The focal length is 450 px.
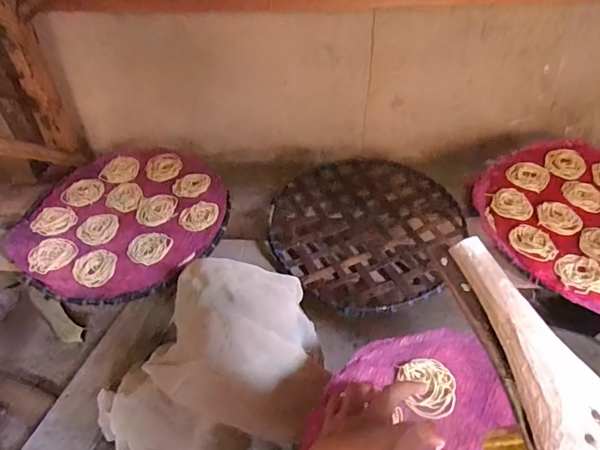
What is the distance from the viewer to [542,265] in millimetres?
711

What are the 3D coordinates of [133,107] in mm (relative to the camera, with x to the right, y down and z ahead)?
(-427, -302, 1147)

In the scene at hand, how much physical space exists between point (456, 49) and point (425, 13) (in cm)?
10.3

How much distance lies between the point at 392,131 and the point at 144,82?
0.620m

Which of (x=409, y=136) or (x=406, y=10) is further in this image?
(x=409, y=136)

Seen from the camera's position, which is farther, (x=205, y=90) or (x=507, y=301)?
(x=205, y=90)

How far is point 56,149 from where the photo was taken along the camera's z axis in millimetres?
1010

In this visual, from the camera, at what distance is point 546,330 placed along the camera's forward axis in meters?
0.311

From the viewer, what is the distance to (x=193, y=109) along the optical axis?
3.782 ft

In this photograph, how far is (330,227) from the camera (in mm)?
803

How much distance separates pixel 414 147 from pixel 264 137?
375 mm

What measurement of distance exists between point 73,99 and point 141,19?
0.294 m

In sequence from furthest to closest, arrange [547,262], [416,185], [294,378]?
[416,185]
[547,262]
[294,378]

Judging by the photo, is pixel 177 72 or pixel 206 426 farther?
pixel 177 72

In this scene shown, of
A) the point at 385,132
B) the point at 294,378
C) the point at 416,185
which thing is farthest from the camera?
the point at 385,132

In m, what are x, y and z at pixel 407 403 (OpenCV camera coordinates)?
(0.118, 0.197, 0.494)

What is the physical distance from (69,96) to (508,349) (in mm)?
1152

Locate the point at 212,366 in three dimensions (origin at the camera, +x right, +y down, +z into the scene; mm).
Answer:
(-111, 180, 570)

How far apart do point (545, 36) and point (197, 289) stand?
83.1 centimetres

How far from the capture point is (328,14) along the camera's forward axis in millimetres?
904

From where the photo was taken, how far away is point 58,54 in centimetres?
103.9

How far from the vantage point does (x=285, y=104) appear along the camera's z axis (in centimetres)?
107.1

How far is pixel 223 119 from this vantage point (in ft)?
3.774
